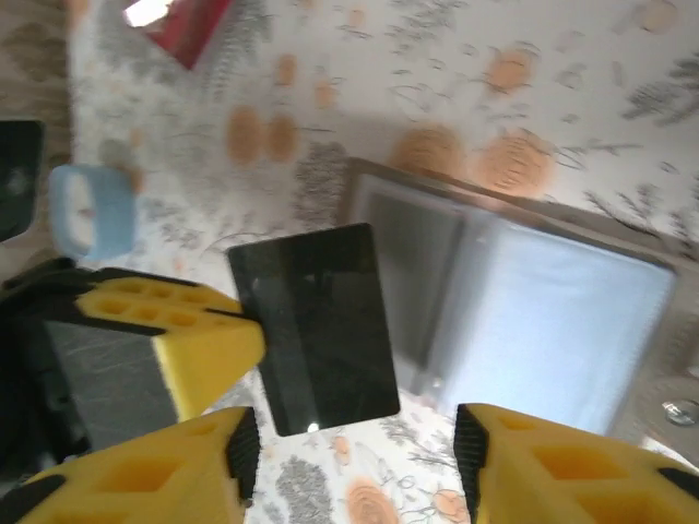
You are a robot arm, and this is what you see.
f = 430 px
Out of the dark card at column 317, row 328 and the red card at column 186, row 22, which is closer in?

When the dark card at column 317, row 328 and the red card at column 186, row 22 are compared by distance to the camera, the closer is the dark card.

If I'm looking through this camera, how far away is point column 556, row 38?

The image puts point column 556, row 38 at a depth of 15.6 cm.

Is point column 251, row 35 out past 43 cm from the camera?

no

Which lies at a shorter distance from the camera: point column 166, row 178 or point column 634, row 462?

The nearer to the camera, of point column 166, row 178 and point column 634, row 462, is point column 634, row 462.

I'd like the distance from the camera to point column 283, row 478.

The image puts point column 283, row 478 at a depth of 29.6 cm.

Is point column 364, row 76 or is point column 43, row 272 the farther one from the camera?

Of point column 364, row 76 and point column 43, row 272, the one with the larger depth is point column 364, row 76.

